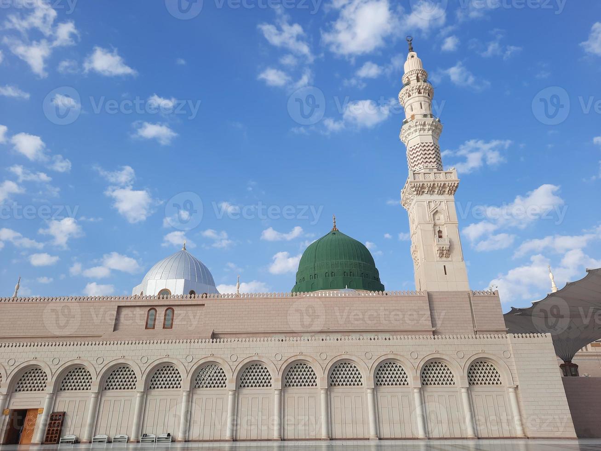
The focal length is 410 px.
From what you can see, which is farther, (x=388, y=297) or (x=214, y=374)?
(x=388, y=297)

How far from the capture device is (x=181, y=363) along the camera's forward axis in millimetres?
18375

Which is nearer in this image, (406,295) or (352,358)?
(352,358)

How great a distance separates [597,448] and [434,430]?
20.2ft

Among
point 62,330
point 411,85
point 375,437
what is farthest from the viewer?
point 411,85

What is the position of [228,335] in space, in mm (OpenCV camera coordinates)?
(-3744, 5724, 21562)

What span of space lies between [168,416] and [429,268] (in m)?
16.4

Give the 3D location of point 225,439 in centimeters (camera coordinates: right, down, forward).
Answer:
(-313, 891, 1723)

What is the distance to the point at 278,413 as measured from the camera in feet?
57.7

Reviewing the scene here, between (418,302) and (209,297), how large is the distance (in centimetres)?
1132

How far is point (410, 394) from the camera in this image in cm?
1803

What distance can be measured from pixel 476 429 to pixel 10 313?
77.7 feet

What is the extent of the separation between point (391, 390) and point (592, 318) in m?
15.4

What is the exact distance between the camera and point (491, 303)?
885 inches

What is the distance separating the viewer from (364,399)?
1803 centimetres

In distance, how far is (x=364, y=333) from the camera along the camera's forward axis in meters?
21.6

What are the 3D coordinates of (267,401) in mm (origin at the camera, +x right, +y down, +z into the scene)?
(-1442, 7683, 18000)

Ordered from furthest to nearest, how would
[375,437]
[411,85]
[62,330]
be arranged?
[411,85], [62,330], [375,437]

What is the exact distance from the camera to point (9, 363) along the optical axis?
18297 mm

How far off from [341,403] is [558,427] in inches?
347

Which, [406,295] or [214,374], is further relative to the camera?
[406,295]

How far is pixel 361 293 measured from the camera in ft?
76.2

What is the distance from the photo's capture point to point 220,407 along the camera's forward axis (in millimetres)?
17859
